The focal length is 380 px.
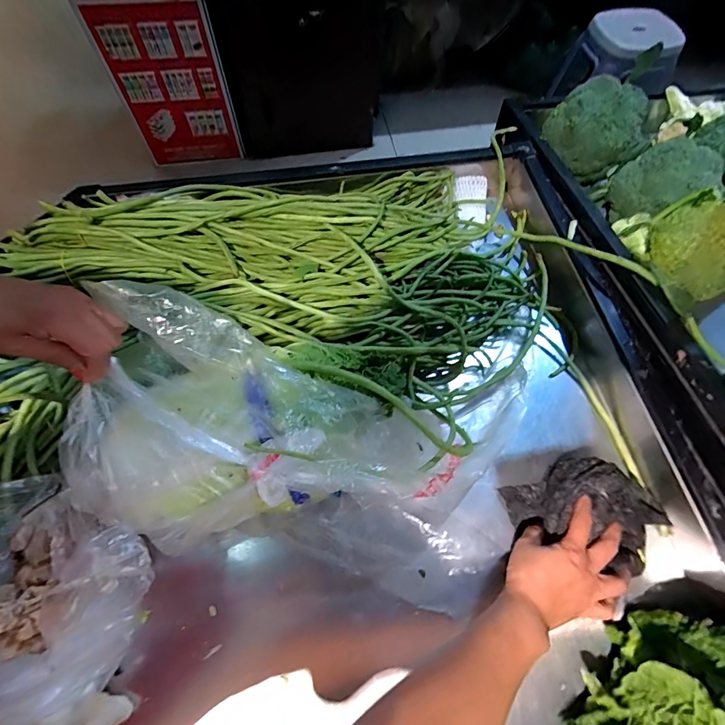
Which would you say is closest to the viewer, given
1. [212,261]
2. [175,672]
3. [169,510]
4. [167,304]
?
[167,304]

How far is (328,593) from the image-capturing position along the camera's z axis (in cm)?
41.7

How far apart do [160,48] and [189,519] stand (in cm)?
169.1

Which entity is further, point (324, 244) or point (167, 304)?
point (324, 244)

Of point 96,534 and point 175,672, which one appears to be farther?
point 175,672

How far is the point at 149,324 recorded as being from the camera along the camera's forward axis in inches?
11.57

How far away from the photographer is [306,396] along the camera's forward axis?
1.015 ft

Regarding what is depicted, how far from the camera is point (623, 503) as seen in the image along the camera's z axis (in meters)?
0.409

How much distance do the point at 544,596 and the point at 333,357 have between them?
0.294m

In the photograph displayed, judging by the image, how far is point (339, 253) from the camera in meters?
0.524

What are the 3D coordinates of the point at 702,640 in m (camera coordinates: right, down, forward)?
(0.301, 0.246, 0.341)

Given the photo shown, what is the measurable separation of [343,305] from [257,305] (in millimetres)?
106

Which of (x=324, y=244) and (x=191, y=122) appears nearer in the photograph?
(x=324, y=244)

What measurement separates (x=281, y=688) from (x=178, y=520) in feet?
0.668

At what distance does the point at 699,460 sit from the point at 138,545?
0.559 metres

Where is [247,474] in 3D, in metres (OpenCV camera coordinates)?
(-0.102, 0.099, 0.342)

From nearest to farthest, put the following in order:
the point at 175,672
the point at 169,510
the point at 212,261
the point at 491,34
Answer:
the point at 169,510 → the point at 175,672 → the point at 212,261 → the point at 491,34

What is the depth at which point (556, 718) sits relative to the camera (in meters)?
0.380

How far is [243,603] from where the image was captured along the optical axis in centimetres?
40.9

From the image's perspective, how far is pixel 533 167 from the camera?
2.035 ft

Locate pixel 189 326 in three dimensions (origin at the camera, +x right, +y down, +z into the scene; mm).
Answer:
(-131, -27, 291)

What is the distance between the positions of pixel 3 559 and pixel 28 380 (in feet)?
0.611

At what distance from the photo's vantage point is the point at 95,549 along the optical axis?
1.000 feet
